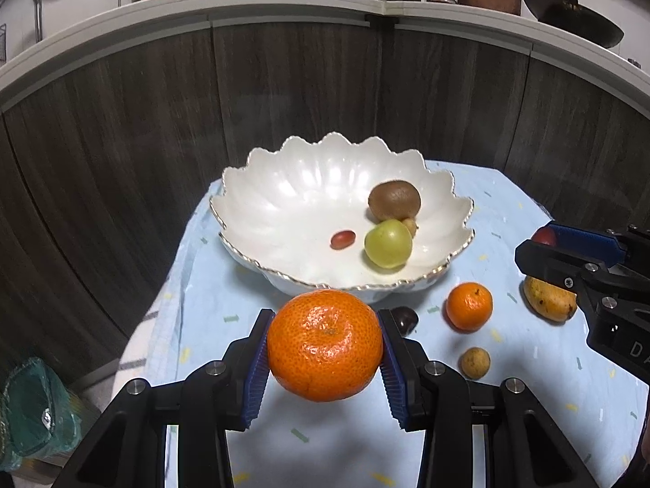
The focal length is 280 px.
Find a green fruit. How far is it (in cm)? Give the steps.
Pixel: (389, 242)
Opposite edges: (368, 257), (410, 232)
Apparent size = √((410 - 368)² + (257 - 232)²) = 49 px
Actual size ≈ 4.8 cm
Distance = focal length · actual size / apparent size = 280 · 4.8 / 49 = 27.4 cm
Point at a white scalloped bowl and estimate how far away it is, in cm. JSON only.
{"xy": [278, 208], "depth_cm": 35.2}
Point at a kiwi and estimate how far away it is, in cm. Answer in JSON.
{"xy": [391, 200], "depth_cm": 30.7}
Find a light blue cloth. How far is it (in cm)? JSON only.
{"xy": [354, 471], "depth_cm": 14.4}
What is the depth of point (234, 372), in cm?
7.7
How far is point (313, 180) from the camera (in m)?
0.387
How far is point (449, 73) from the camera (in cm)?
48.8
